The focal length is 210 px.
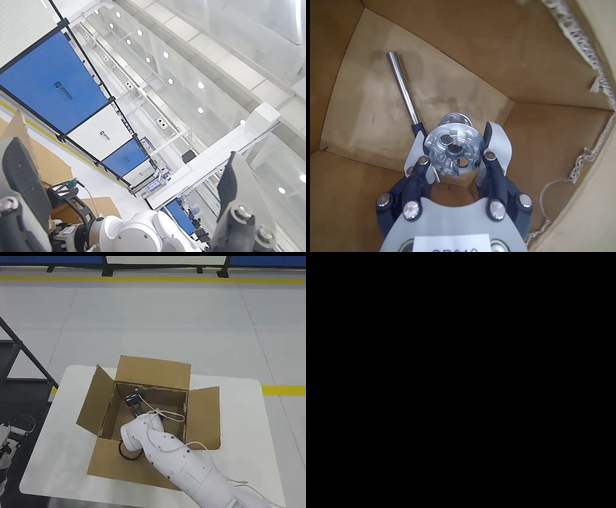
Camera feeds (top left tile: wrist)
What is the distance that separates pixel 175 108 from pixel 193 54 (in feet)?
7.194

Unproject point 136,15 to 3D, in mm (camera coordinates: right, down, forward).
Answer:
(-641, -4188, 8246)

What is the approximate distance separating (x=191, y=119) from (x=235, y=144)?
269.6cm

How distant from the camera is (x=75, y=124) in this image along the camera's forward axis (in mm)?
3514

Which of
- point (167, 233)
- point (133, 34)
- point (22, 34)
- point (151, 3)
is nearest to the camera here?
point (167, 233)

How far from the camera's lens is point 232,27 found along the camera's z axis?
5.911 metres

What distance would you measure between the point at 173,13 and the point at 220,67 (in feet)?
8.564

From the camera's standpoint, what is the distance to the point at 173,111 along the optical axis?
28.572 feet

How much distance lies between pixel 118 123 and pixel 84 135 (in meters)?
0.732

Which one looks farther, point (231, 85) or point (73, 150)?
point (231, 85)

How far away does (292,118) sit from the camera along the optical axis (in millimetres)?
5321

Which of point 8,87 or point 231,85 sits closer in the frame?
point 8,87

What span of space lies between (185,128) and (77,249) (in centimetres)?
815.1

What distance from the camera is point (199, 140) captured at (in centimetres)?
822.3

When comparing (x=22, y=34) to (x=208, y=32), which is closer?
(x=22, y=34)

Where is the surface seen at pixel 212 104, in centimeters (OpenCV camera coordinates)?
(204.4, -74.1, 761.7)

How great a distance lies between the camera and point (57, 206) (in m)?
0.366

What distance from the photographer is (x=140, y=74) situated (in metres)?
8.948

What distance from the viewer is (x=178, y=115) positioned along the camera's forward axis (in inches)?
340.47

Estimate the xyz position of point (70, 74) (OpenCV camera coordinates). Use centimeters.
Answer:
(-112.0, -70.6, 280.5)

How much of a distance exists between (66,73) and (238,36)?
4948mm

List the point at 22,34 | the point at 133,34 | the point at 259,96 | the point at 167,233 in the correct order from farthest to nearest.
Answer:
the point at 133,34 > the point at 259,96 > the point at 22,34 > the point at 167,233

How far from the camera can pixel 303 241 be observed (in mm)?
7059
